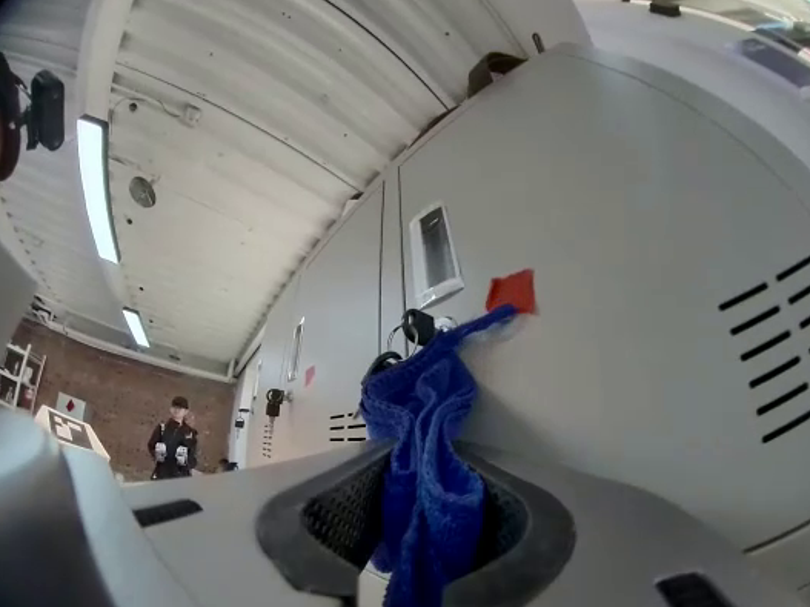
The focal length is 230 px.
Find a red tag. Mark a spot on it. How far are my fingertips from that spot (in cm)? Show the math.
Where the fingertips would meet: pixel (410, 442), depth ≈ 10.7 cm
Red tag: pixel (512, 291), depth ≈ 12.9 cm
Ahead = object depth - fingertip depth = 12.9 - 10.7 = 2.2 cm
Right of the fingertips ≈ 5.8 cm
Down from the fingertips ≈ -7.8 cm
Distance = √(ahead² + right² + down²) = √(2.2² + 5.8² + (-7.8)²) = 10.0 cm
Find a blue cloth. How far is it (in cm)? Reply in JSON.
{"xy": [424, 469], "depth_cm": 8.7}
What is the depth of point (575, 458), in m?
0.084
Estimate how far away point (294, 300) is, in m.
0.447
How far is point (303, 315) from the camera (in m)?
0.372
